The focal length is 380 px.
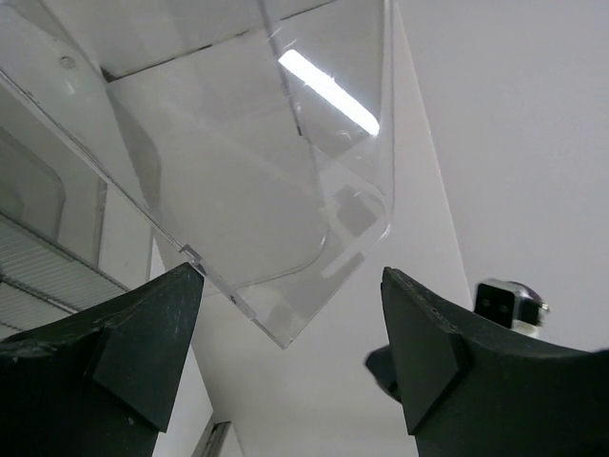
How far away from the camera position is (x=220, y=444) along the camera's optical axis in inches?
28.13

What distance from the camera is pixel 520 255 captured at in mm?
692

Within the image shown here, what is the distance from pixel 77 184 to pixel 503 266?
0.693 metres

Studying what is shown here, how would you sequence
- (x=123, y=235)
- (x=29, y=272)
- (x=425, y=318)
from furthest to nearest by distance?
(x=123, y=235) > (x=29, y=272) > (x=425, y=318)

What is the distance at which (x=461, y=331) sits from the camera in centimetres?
8.1

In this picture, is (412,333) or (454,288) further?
(454,288)

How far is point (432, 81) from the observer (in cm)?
65.9

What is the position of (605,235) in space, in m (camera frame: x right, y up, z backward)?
(0.551, -0.007, -0.677)

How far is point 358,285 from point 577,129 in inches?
18.87

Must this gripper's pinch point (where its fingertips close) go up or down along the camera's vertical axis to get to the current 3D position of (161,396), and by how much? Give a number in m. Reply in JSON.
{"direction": "down", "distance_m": 0.032}

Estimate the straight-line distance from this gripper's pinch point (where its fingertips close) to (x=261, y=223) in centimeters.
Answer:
10.2

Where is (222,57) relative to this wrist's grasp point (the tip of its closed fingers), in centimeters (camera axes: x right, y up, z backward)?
(-5.2, 13.9, -11.1)

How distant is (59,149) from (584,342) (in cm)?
89.9

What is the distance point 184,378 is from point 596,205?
80.2 cm

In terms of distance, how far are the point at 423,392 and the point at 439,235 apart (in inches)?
25.49

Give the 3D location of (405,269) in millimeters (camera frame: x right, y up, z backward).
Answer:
(194, -73, -718)

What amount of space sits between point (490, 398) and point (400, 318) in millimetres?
56

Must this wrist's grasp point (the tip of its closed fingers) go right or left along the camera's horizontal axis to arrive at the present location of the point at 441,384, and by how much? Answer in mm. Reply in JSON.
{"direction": "right", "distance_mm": 37}

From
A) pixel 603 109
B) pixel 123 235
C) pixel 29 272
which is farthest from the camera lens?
pixel 603 109

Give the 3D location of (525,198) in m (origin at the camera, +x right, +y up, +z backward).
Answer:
(0.404, 0.061, -0.677)

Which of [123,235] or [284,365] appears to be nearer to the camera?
[123,235]

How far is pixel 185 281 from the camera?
0.429 ft

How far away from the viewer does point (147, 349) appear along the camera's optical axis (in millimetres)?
100

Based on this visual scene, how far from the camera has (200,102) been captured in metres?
0.253

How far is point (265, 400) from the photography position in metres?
0.782

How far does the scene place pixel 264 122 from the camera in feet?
0.903

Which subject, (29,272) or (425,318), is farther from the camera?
(29,272)
